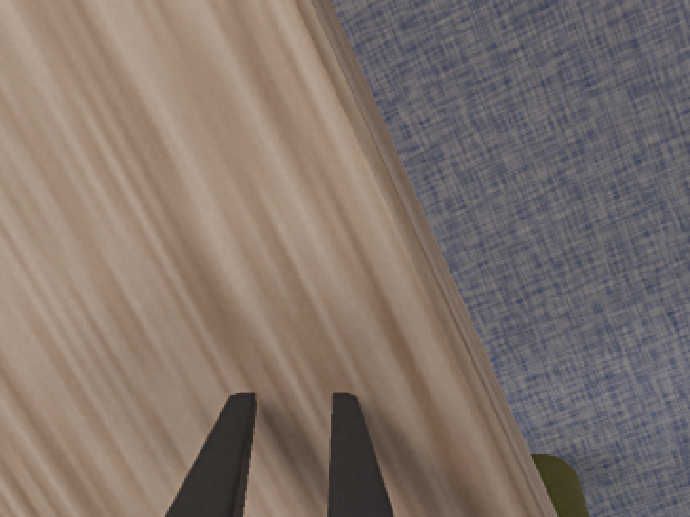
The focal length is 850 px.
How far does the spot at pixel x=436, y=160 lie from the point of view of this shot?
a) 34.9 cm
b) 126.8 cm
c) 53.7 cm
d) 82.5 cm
d)
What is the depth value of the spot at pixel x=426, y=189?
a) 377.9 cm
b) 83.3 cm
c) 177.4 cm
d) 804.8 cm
b)
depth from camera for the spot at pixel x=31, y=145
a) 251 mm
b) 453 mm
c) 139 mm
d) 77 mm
c)
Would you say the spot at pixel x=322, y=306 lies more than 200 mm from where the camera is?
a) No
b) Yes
a)
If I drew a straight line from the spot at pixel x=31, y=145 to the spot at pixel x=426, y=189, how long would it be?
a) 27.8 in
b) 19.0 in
a)
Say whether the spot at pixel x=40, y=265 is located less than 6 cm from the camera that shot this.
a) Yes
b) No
b)
